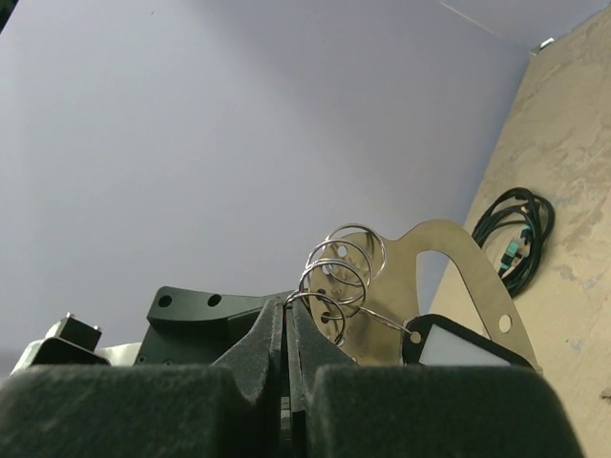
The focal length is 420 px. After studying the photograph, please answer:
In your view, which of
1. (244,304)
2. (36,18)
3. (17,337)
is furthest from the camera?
(36,18)

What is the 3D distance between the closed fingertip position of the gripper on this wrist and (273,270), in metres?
0.605

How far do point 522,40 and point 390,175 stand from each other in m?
0.387

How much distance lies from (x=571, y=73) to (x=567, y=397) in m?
0.511

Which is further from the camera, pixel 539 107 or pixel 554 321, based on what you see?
pixel 539 107

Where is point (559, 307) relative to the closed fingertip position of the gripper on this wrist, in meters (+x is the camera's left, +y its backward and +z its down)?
(-0.297, -0.331, 0.062)

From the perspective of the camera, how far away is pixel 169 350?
21.7 cm

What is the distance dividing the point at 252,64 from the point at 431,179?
0.404 metres

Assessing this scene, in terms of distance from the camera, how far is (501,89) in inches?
33.38

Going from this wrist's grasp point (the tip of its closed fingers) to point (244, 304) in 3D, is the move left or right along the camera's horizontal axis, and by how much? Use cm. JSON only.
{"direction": "left", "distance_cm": 2.3}

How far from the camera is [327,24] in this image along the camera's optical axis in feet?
2.626

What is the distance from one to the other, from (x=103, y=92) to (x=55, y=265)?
316mm

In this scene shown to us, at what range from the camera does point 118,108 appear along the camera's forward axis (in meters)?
0.726

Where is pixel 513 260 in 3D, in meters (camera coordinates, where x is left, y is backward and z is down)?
(-0.267, -0.542, 0.040)

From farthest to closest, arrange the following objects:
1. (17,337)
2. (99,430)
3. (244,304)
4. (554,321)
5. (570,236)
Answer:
(17,337)
(570,236)
(554,321)
(244,304)
(99,430)

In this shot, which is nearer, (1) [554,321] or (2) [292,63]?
(1) [554,321]

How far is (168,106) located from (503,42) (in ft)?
2.228

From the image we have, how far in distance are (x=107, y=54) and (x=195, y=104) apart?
17.8 centimetres

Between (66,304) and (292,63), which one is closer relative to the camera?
(66,304)

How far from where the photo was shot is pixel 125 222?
2.339ft

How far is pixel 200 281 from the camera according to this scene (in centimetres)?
72.6

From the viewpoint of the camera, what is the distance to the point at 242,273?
0.739 metres

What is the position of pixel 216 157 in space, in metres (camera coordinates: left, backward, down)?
(0.162, -0.747, -0.128)

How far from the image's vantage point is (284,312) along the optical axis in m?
0.130

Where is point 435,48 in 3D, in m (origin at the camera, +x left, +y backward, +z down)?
(-0.258, -0.833, -0.359)

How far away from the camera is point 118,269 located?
705 millimetres

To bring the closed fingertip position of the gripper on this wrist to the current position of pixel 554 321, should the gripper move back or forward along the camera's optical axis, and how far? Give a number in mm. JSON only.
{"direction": "forward", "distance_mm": 331}
